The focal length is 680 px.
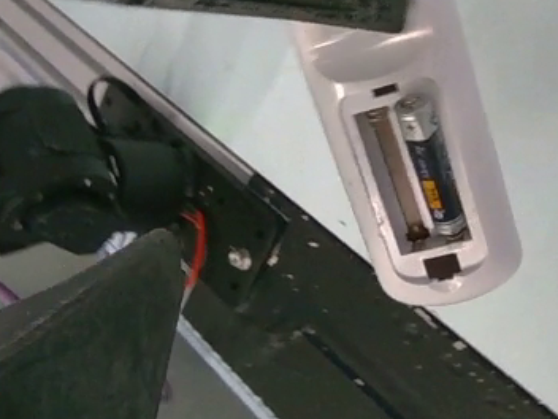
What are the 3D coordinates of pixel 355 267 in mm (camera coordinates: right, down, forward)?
(46, 34, 403)

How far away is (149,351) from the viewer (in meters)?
0.134

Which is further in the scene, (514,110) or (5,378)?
(514,110)

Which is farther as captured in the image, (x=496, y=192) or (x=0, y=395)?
(x=496, y=192)

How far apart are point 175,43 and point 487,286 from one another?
36.4 cm

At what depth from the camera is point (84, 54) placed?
1.875 ft

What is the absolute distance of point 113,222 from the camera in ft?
1.376

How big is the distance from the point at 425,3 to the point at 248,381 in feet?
1.101

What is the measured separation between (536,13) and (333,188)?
0.511 feet

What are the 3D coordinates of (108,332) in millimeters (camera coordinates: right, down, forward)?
(-26, 19, 114)

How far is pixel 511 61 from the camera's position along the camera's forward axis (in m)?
0.338

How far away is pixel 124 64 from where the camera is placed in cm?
54.2

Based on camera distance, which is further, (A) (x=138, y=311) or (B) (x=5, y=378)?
(A) (x=138, y=311)

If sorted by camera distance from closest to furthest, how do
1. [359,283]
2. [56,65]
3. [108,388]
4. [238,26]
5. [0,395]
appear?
1. [0,395]
2. [108,388]
3. [359,283]
4. [238,26]
5. [56,65]

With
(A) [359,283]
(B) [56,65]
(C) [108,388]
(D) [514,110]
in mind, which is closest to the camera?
(C) [108,388]

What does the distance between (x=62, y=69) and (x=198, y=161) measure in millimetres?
190

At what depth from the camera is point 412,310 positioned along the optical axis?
379 millimetres

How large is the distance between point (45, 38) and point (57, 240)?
27.2cm

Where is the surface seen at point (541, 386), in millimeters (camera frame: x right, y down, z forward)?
(132, 89, 333)

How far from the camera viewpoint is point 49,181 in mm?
376

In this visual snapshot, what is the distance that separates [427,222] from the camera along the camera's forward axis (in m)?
0.194

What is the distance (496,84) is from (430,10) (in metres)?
0.192

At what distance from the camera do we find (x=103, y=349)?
112mm
